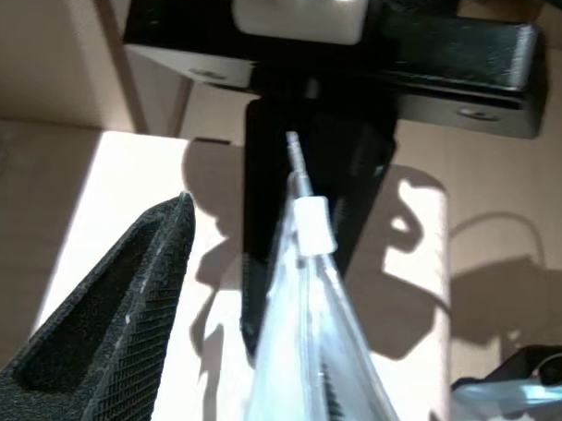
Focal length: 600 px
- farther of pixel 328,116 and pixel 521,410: Pixel 521,410
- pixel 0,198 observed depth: 34.3 centimetres
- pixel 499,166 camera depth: 126.9 centimetres
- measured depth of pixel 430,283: 31.6 centimetres
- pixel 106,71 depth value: 32.5 centimetres
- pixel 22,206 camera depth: 34.0 centimetres
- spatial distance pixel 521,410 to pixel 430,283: 55.5 centimetres
